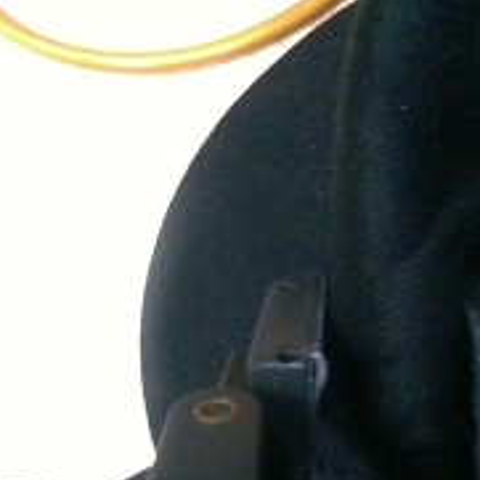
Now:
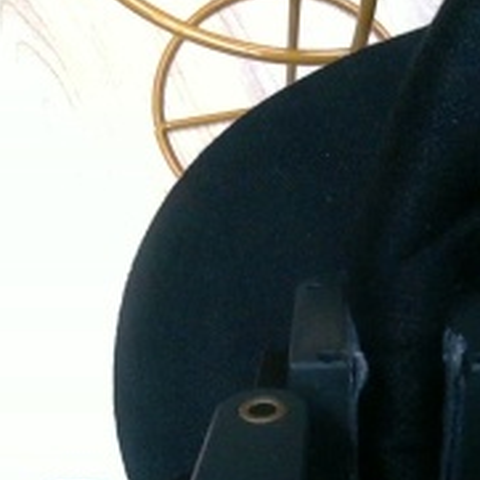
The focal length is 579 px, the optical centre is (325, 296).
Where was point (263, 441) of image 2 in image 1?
on the gripper
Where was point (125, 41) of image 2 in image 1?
out of view
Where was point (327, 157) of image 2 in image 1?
moved
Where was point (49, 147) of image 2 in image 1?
out of view
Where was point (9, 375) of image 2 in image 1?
out of view
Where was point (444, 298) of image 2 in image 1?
moved
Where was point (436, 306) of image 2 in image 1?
moved
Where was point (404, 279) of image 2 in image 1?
moved
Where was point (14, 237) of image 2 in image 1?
out of view
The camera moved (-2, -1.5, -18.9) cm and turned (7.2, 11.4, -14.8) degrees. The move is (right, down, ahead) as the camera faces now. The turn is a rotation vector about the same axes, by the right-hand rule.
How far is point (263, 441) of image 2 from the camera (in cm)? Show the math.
Match in image 1: it moves with the camera, so can't triangulate
Depth ≈ 6.9 cm
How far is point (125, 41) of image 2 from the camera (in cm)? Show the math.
Match in image 1: out of view, so can't triangulate
Depth ≈ 34.7 cm
